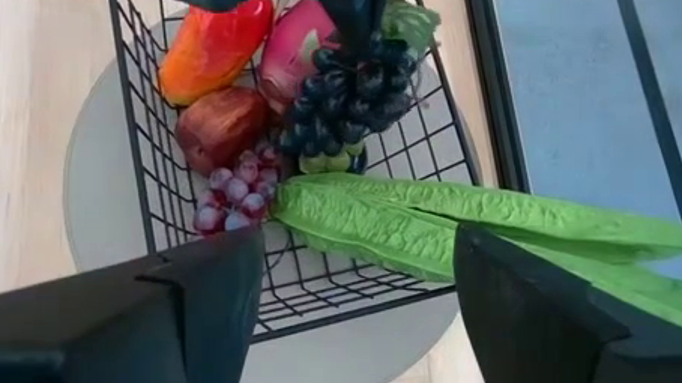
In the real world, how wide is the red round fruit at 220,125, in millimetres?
Around 52 millimetres across.
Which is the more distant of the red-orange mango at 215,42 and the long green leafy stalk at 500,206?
The red-orange mango is deeper.
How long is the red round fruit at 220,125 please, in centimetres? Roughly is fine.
I'd put the red round fruit at 220,125 at 8 centimetres.
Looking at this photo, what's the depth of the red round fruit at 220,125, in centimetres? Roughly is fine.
Somewhere near 36 centimetres.
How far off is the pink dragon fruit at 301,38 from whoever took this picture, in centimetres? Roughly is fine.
The camera is 36 centimetres from the pink dragon fruit at 301,38.
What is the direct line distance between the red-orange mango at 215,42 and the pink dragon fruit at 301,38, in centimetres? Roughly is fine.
Just about 7 centimetres.
